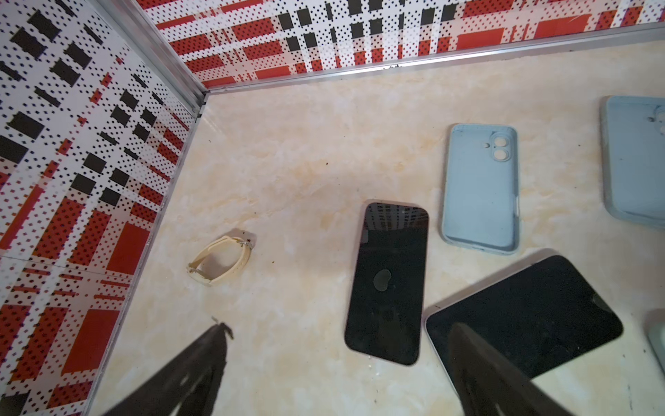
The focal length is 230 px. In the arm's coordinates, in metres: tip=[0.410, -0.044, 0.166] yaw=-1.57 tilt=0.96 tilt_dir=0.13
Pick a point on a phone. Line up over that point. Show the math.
Phone: pixel (388, 284)
Spot straight below the gripper: (365, 339)
Gap right in the picture: about 0.027 m
Gap up in the picture: about 0.047 m
Picture right, in the arm's axes = (cos(yaw), sin(yaw)) = (cos(-1.57), sin(-1.57)) = (0.001, -1.000)
Picture up, in the arm's axes = (-sin(yaw), cos(yaw)) = (1.000, 0.001)
Move = gap right * picture right + gap up * picture up = 0.027 * (0.001, -1.000) + 0.047 * (1.000, 0.001) = (0.047, -0.027) m
New position = tip + move = (0.410, -0.044) + (0.047, -0.027) = (0.457, -0.071) m
Distance to move = sqrt(0.047^2 + (-0.027)^2) = 0.054 m
Lined up to begin with (within 0.02 m)? 0.054 >= 0.02, so no
